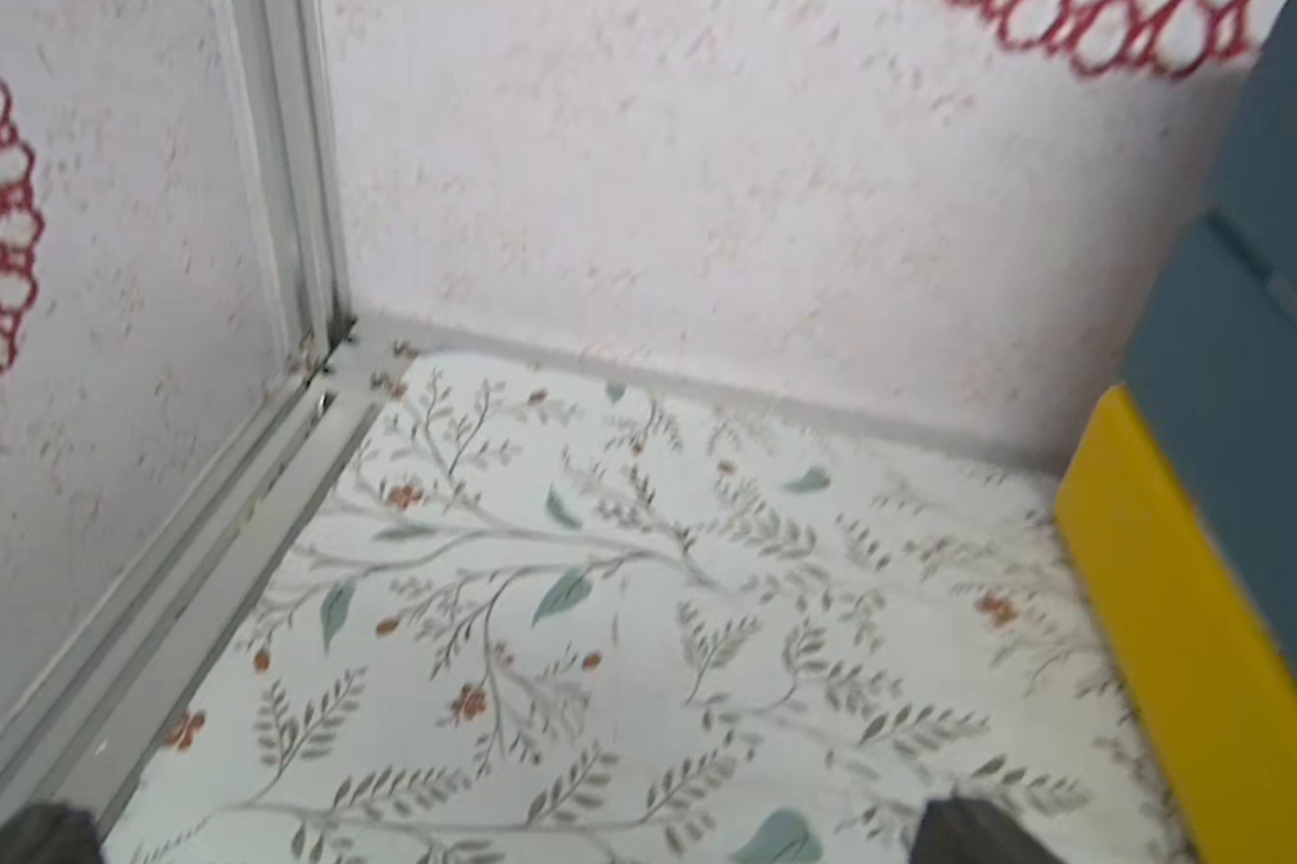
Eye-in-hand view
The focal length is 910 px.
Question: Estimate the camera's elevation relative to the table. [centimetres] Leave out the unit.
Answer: 30.0

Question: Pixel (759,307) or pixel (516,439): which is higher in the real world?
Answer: pixel (759,307)

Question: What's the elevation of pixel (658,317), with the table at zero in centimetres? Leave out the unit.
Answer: 1.8

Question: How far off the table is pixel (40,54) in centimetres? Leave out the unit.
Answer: 19.3

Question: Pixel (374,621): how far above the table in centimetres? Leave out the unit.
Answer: 0.0

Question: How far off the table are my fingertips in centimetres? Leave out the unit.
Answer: 20.4

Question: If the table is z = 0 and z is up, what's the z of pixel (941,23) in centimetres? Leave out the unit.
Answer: 17.9

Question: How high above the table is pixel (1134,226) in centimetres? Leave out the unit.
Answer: 10.4

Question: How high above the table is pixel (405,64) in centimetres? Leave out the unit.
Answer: 14.0

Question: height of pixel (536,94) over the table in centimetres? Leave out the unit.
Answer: 13.2

